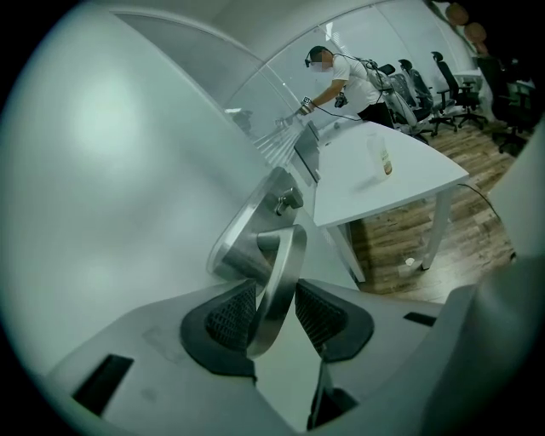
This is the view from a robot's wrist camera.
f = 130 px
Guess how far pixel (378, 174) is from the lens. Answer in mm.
390 millimeters

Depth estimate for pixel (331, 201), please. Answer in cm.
52.6 centimeters

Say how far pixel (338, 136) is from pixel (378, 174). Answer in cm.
100.2 centimeters

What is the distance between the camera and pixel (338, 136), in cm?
110.3 centimeters

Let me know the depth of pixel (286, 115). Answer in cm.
86.6 centimeters

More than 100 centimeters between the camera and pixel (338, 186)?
No

